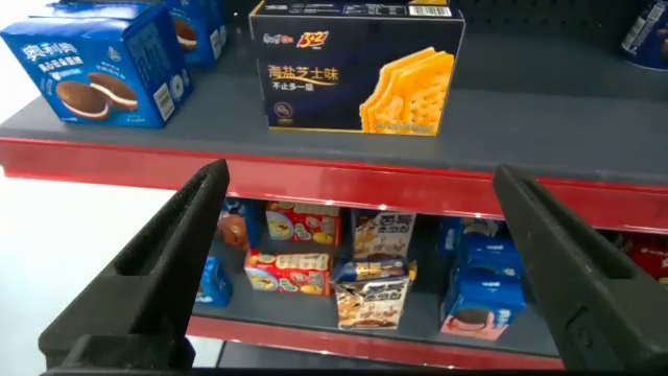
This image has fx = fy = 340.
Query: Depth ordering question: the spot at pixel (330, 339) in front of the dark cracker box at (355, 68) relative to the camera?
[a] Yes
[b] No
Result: [b]
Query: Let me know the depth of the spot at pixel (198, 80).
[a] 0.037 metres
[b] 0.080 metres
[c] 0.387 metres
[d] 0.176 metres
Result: [c]
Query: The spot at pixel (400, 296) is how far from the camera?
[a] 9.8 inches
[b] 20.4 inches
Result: [b]
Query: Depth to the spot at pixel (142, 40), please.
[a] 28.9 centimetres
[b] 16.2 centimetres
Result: [a]
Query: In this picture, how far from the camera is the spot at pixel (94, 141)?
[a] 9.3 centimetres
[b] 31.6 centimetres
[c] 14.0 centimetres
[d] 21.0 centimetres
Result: [b]
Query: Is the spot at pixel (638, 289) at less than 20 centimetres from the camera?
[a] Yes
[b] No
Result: [a]
